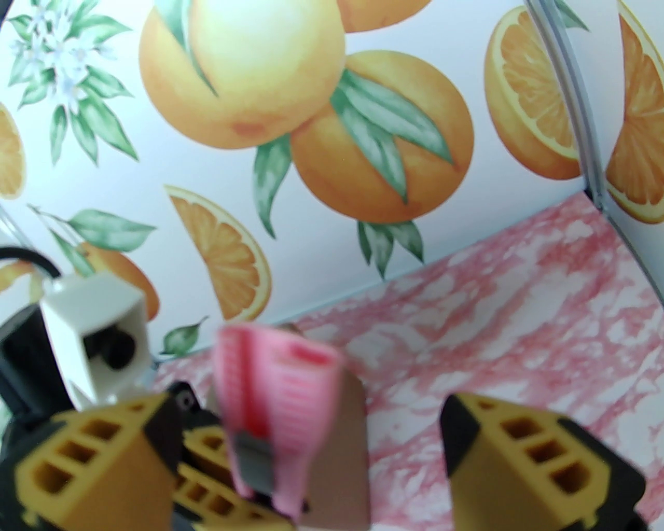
Q1. How far is point column 395, row 170 to point column 447, row 413?
Options: 17 in | 9 in | 33 in | 5 in
A1. 17 in

Q2. Please compute the straight-line distance between point column 382, row 72 and point column 551, row 139.
Options: 11 in | 6 in
A2. 11 in

Q3. Is point column 447, row 413 further away from the camera than point column 395, row 170?
Options: No | Yes
A3. No

